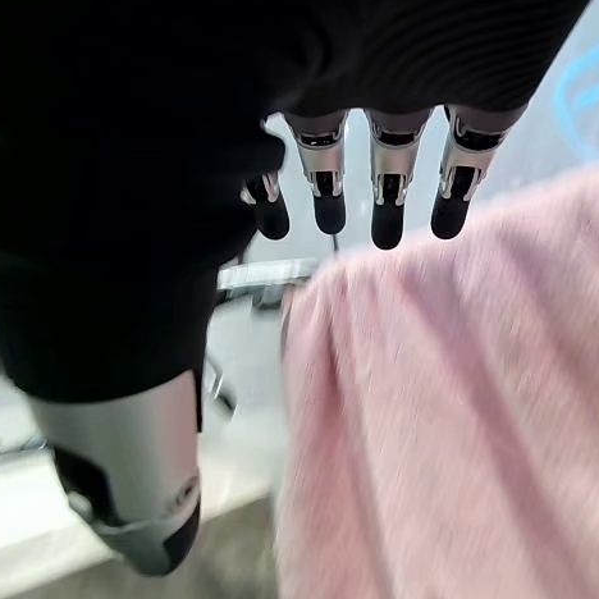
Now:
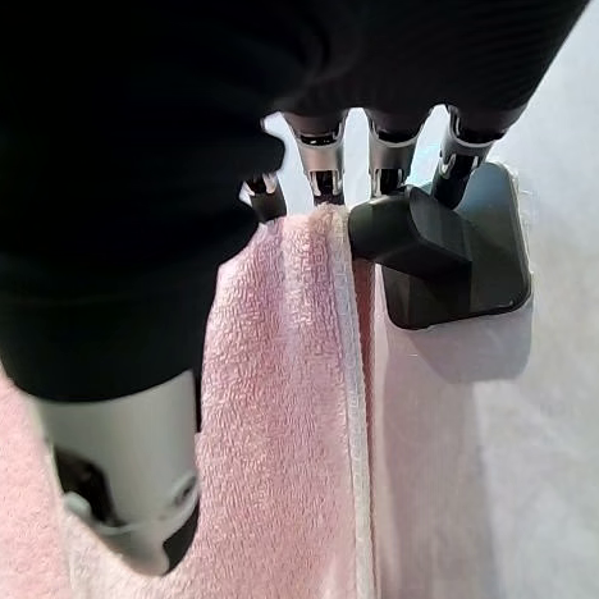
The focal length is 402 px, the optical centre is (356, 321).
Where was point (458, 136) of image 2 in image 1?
on the gripper
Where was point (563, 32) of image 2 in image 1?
on the gripper
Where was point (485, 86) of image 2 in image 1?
on the gripper
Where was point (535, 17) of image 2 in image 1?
on the gripper
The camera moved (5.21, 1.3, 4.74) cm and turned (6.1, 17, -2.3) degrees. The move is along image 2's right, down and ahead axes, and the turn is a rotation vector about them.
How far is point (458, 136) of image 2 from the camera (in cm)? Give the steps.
In image 1: it moves with the camera, so can't triangulate
Depth by eye ≈ 14.0 cm
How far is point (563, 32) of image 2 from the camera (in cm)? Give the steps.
In image 1: it moves with the camera, so can't triangulate
Depth by eye ≈ 7.2 cm
